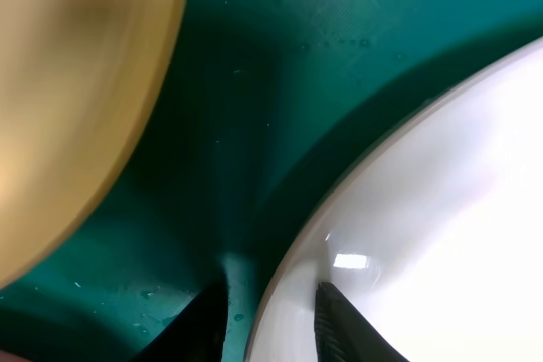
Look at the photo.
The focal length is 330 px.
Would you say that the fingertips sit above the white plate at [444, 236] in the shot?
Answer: No.
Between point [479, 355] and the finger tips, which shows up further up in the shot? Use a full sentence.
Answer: The finger tips are further up in the shot.
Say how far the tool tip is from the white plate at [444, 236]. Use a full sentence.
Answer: Measured at the fingertips, my distance to the white plate at [444, 236] is 5.2cm.
